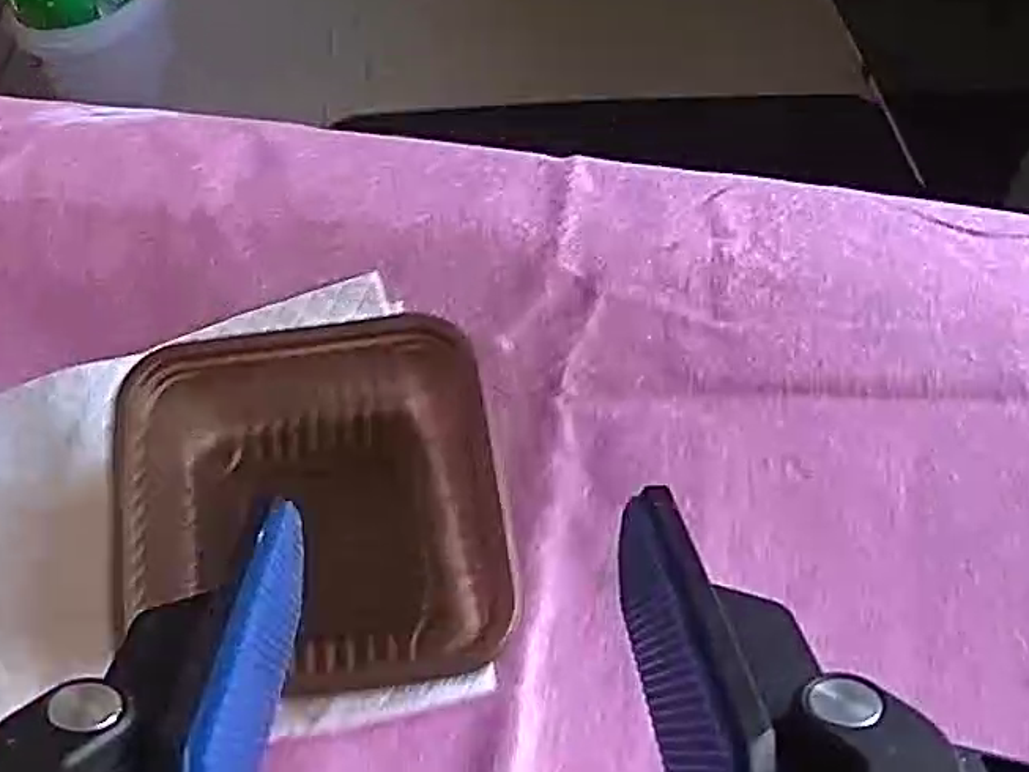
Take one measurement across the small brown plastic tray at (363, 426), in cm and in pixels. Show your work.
True size ≈ 7.0 cm
Edge pixels: (117, 535), (497, 487)
Apparent size = √((497 − 117)² + (535 − 487)²) = 383 px
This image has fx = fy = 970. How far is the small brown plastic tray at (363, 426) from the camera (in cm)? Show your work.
Distance from the camera = focal length × true size / apparent size = 970 × 7.0 / 383 = 17.7 cm
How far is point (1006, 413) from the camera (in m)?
0.18
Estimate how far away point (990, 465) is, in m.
0.18
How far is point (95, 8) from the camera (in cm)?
123.7
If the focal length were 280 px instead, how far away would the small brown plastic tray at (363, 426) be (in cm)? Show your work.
Distance from the camera = focal length × true size / apparent size = 280 × 7.0 / 383 = 5.1 cm
